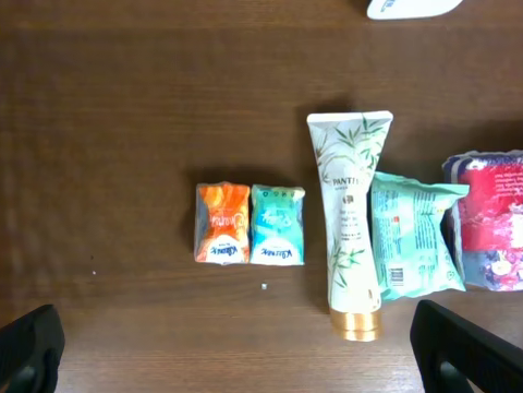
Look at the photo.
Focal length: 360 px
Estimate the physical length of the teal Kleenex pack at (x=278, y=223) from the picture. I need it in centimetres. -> 7.3 centimetres
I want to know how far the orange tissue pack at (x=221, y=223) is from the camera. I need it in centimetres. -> 32.9 centimetres
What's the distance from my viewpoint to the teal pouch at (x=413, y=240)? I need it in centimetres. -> 33.2 centimetres
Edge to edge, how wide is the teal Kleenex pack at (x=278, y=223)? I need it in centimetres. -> 4.8 centimetres
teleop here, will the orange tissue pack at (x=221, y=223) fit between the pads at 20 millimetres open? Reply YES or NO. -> NO
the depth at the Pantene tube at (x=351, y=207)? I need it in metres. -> 0.312 metres
